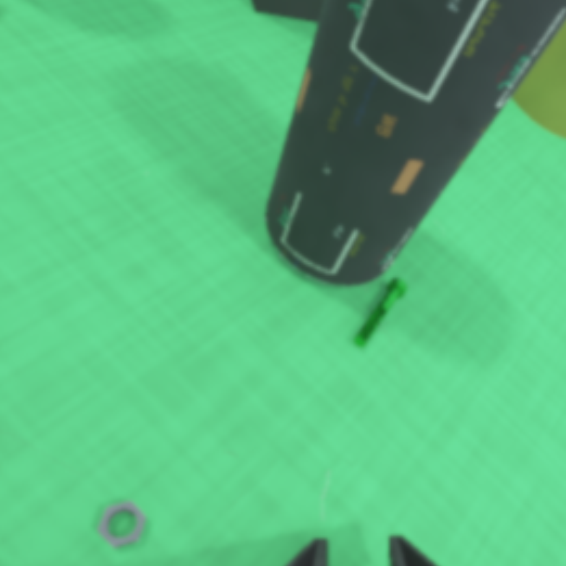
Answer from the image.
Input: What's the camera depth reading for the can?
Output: It's about 4.1 inches away.
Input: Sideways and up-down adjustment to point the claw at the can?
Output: Approximately 0.5 inches to the right and 4.6 inches up.
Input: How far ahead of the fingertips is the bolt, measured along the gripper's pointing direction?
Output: 1.7 inches or so.
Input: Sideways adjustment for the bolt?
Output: My estimate is 0.3 inches to the right.
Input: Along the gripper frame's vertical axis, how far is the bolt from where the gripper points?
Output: I'd say 2.7 inches up.
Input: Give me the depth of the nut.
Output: 4.8 inches or so.
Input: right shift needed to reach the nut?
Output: No.
